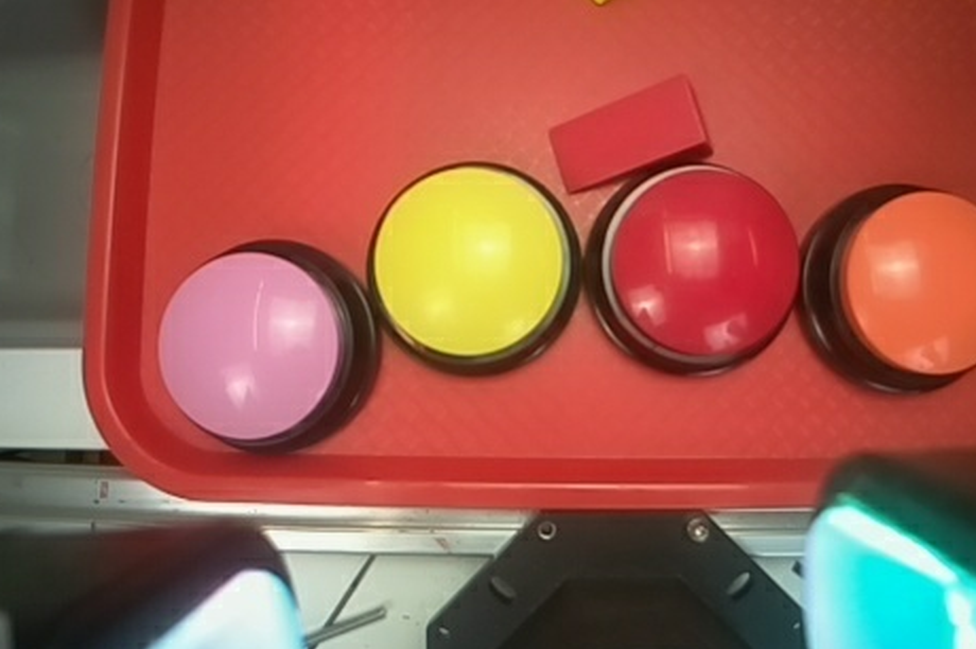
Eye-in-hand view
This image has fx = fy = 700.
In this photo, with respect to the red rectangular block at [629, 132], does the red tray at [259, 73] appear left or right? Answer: left
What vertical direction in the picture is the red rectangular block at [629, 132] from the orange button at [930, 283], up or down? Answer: up
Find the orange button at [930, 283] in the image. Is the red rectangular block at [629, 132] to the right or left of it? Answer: left
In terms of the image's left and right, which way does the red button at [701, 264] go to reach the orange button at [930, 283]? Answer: right
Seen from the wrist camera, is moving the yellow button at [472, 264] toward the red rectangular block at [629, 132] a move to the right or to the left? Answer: right
